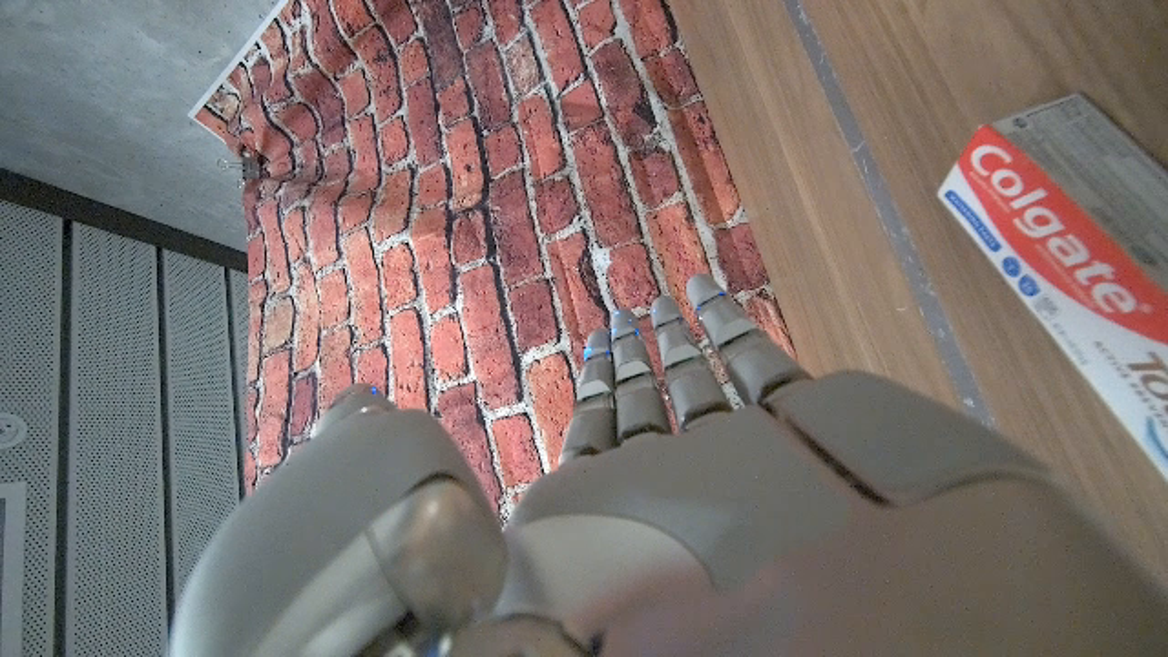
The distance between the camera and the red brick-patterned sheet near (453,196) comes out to sixty-five centimetres.
